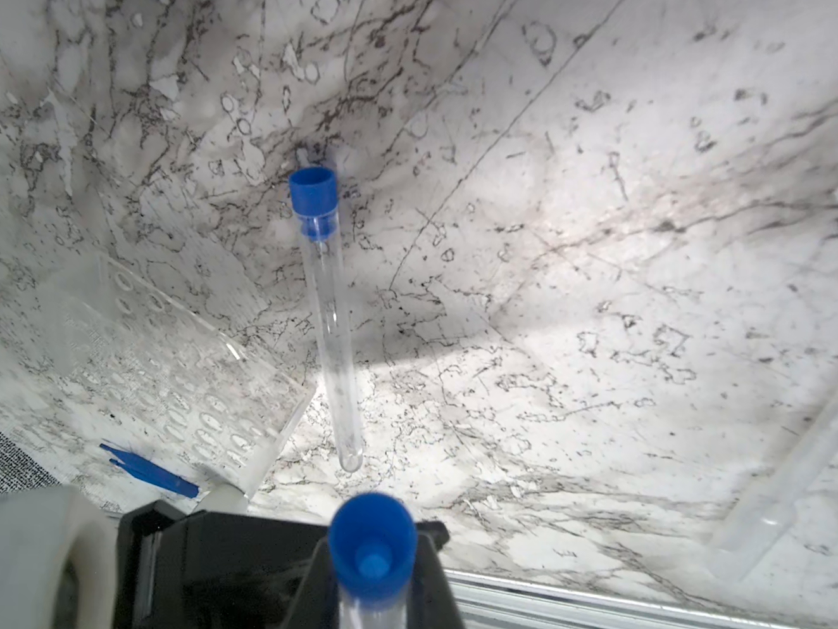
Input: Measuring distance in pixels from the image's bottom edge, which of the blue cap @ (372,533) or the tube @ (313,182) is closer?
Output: the blue cap
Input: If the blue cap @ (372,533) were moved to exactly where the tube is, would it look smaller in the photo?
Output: yes
